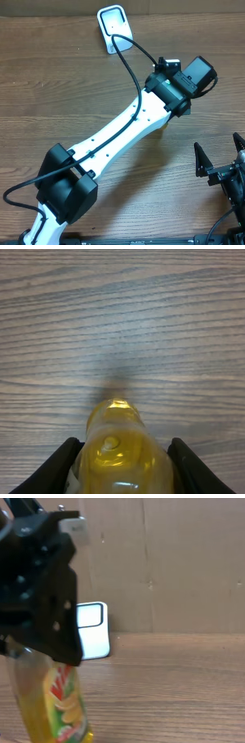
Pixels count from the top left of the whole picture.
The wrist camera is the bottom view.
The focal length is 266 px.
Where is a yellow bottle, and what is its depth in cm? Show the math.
Position in the image: (60, 714)
Opposite edges: (20, 709), (81, 695)
Apparent size = √((81 - 20)² + (709 - 695)²) = 63 px
Physical size ≈ 5.1 cm
Depth = focal length · physical size / apparent size = 266 · 5.1 / 63 = 21.5 cm
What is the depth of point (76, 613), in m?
0.207
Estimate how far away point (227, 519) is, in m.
0.508
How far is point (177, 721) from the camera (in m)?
0.366
